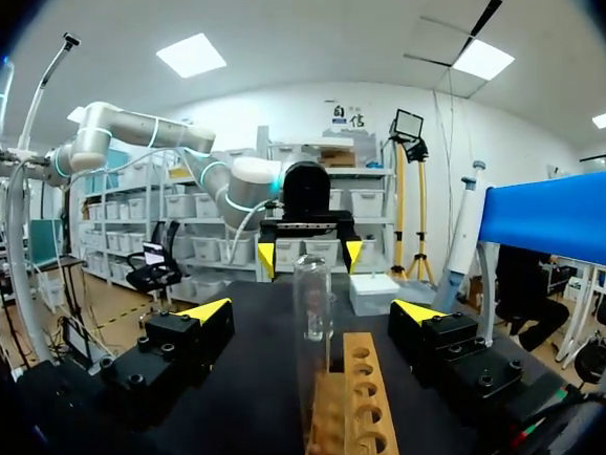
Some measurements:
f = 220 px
Compute the depth of the point at (154, 261) in camera coordinates.
A) 0.8 metres
B) 3.3 metres
C) 1.7 metres
C
Of the point at (438, 53) and the point at (170, 297), which sits deeper in the scene?
A) the point at (170, 297)
B) the point at (438, 53)
A
What's the camera's distance to the point at (312, 110)?
A) 1.2 metres
B) 2.3 metres
B
Estimate the camera's range to the point at (277, 263).
A) 1.9 metres
B) 3.4 metres
C) 6.1 metres
D) 10.8 metres
A
Next, the distance between the point at (316, 367) and the point at (312, 110).
A) 2.6 metres
B) 1.7 metres
C) 1.0 metres
D) 4.2 metres
A
For this image, is the point at (355, 390) less than 0.1 metres away from the camera?
A) Yes
B) No
B
